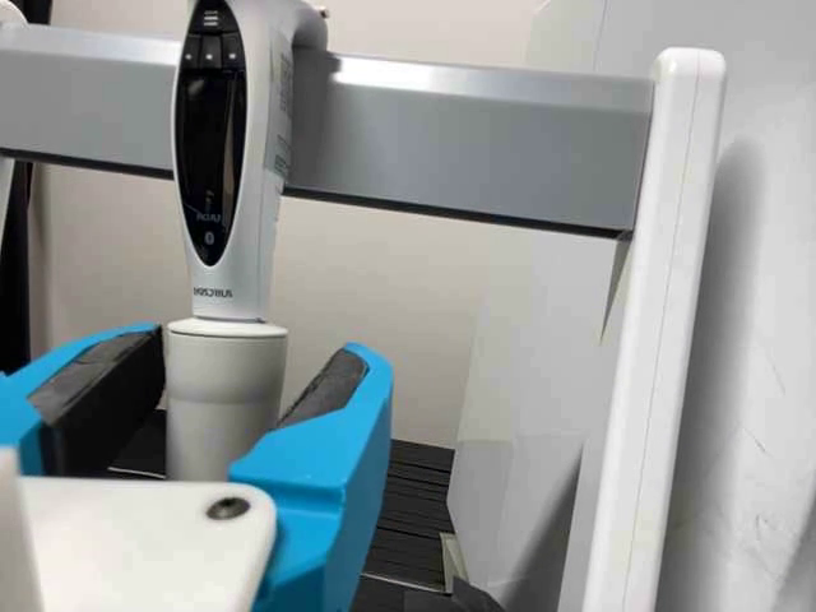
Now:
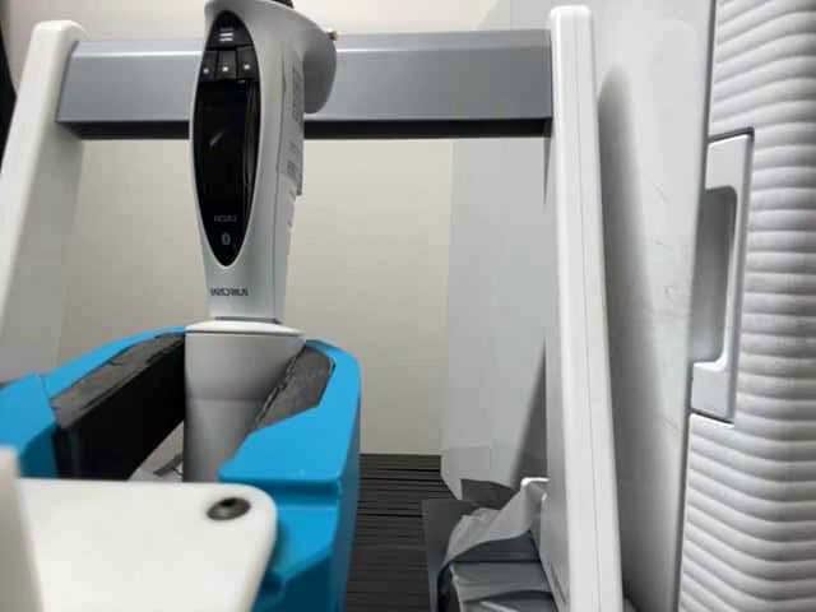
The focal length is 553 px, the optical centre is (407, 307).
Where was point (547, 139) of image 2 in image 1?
[624, 244]
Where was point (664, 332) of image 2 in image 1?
[740, 572]
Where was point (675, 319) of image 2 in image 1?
[760, 568]
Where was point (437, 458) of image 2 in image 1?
[451, 452]
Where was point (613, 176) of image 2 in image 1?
[712, 303]
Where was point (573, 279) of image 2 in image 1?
[620, 492]
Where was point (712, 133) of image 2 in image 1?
out of view
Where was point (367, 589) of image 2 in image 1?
out of view
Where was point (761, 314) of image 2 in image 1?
out of view
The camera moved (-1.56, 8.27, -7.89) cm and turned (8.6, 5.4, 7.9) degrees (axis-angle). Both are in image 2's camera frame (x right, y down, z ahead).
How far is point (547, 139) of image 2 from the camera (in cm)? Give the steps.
Match in image 1: (624, 244)
Lens distortion: small
Without the rotation = (624, 244) rotated by (-8.6, -5.4, -7.9) degrees = (560, 303)
Shift in y = 303 - 139 = 164 px
Pixels from centre = 303 - 307 = -4 px
Depth = (focal length * move down - pixels from centre * move ahead) / shift = (553 * 8.27 - (-4) * (-7.89)) / 164 = (4573.31 - 31.56) / 164 = 4541.75 / 164 = 27.7 cm
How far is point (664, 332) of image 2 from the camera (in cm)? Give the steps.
Match in image 1: (740, 572)
Lens distortion: small
Without the rotation = (740, 572) rotated by (-8.6, -5.4, -7.9) degrees = (734, 616)
Shift in y = 616 - 332 = 284 px
Pixels from centre = 616 - 307 = 309 px
Depth = (focal length * move down - pixels from centre * move ahead) / shift = (553 * 8.27 - 309 * (-7.89)) / 284 = (4573.31 - (-2438.01)) / 284 = 7011.32 / 284 = 24.7 cm
